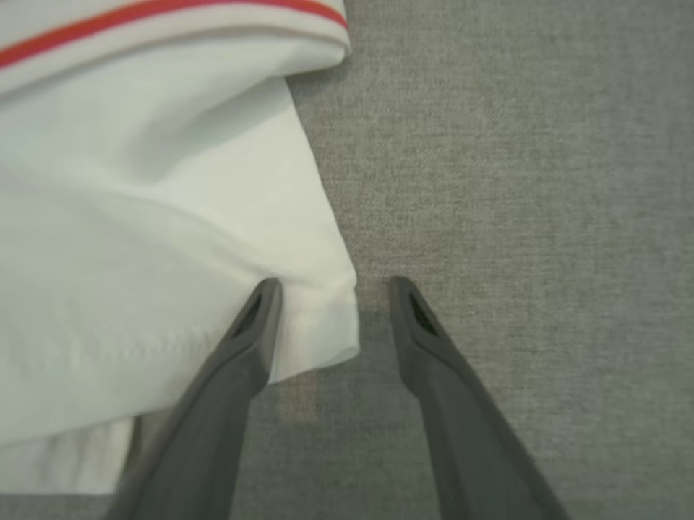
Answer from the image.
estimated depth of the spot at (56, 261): 9.1 centimetres
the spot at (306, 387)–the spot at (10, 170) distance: 10.1 centimetres
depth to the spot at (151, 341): 9.1 centimetres
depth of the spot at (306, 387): 9.6 centimetres
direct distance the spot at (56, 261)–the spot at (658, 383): 16.7 centimetres
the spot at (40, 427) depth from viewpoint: 8.7 centimetres
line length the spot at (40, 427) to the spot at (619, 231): 16.8 centimetres
